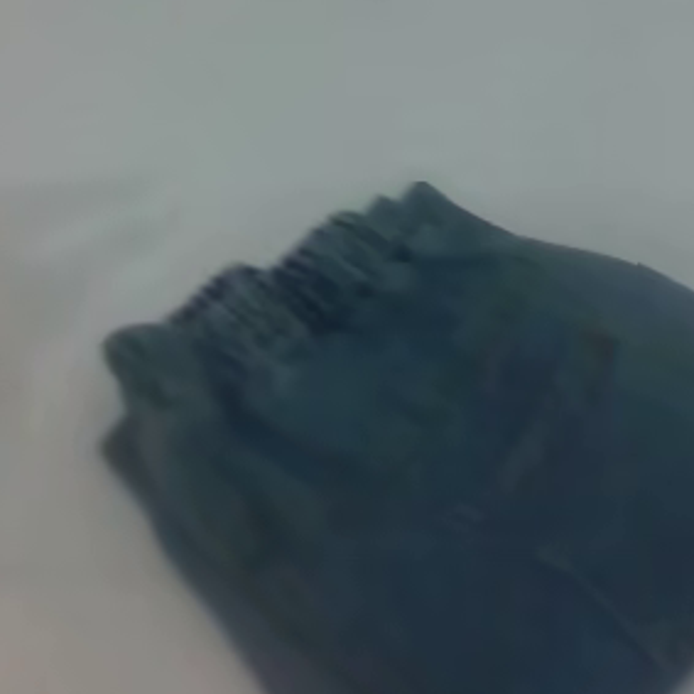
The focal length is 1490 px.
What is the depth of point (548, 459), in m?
0.620
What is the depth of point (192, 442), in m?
0.593
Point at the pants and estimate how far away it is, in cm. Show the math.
Location: (481, 462)
Edge pixels: (266, 680), (595, 253)
Size in pixels = √((595 − 266)² + (680 − 253)²) = 539 px
True size ≈ 23.4 cm
Depth = focal length × true size / size in pixels = 1490 × 23.4 / 539 = 64.7 cm
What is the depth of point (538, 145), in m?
0.745
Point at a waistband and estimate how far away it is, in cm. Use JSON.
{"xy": [285, 290], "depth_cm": 65.3}
